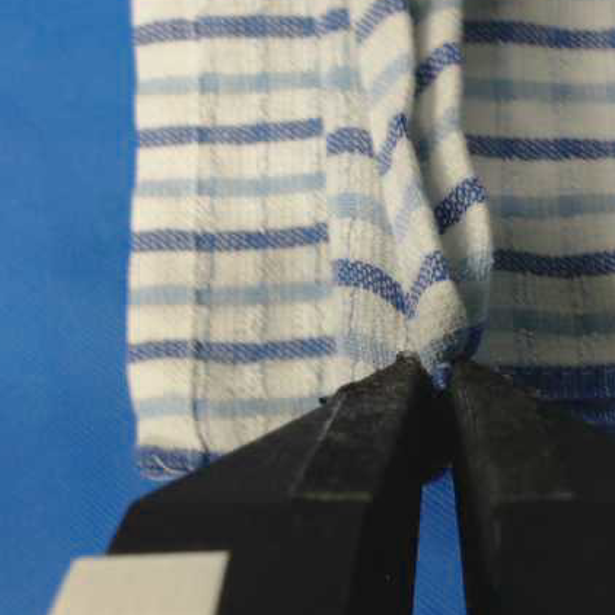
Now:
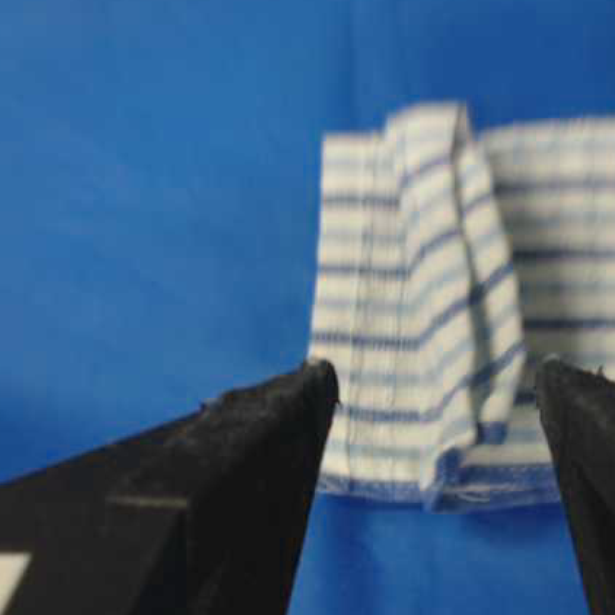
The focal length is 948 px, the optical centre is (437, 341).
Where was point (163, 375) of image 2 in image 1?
out of view
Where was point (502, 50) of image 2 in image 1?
out of view
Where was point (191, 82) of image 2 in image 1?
out of view
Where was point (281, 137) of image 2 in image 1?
out of view
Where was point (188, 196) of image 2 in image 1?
out of view
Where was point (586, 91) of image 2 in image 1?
out of view
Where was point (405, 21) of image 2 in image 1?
out of view
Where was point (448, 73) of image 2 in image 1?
out of view
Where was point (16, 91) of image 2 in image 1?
out of view
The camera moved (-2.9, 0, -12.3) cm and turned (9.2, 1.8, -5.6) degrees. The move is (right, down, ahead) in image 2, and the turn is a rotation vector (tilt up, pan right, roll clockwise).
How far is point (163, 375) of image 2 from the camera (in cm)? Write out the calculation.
In image 1: out of view, so can't triangulate
Depth: about 35.4 cm
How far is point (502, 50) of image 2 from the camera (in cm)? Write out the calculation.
In image 1: out of view, so can't triangulate
Depth: about 39.0 cm
